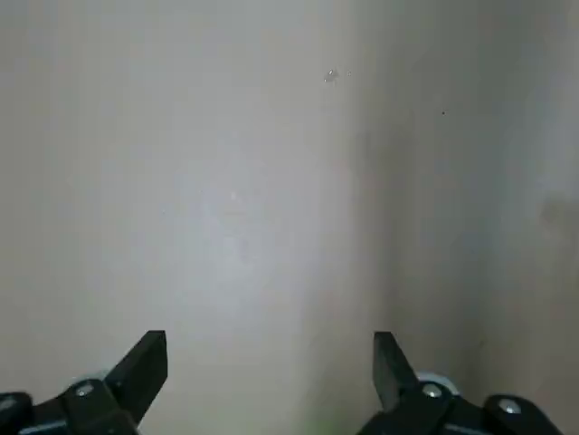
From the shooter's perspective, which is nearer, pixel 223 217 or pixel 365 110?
pixel 365 110

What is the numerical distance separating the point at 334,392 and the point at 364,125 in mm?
474

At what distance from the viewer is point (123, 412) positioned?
8.2 cm

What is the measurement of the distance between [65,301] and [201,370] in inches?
10.84

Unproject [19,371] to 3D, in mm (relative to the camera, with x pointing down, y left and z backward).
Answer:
(283, 518, -665)

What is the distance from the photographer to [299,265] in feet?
1.947

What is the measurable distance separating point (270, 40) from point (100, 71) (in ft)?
0.884

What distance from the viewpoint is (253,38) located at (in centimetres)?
52.1

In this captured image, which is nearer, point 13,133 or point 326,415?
point 13,133

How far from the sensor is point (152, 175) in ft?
1.881

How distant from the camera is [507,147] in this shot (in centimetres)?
53.5

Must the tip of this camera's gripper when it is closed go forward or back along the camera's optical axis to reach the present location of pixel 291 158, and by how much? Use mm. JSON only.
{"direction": "forward", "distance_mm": 400}

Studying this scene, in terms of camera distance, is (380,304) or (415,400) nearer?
(415,400)

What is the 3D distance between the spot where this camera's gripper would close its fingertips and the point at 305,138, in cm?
43.4

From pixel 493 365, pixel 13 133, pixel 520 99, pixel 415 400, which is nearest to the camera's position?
pixel 415 400

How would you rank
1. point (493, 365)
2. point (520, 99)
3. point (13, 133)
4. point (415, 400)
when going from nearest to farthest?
point (415, 400)
point (520, 99)
point (13, 133)
point (493, 365)

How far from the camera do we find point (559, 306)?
584mm

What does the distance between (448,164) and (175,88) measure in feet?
1.448

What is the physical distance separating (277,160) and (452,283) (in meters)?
0.355

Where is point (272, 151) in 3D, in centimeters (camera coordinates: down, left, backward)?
(-11.2, 2.9, -55.5)

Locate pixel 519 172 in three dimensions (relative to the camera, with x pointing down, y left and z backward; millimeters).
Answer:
(-78, -356, -542)

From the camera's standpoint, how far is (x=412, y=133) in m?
0.539

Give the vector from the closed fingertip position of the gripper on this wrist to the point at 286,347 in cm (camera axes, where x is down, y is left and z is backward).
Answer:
(17.3, 0.0, -47.1)

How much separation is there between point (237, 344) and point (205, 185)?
0.951 feet

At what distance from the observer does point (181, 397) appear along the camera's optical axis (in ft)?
2.169

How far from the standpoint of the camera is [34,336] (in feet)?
2.125

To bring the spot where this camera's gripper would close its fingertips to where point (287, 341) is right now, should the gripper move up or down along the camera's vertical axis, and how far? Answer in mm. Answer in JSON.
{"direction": "down", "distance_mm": 161}
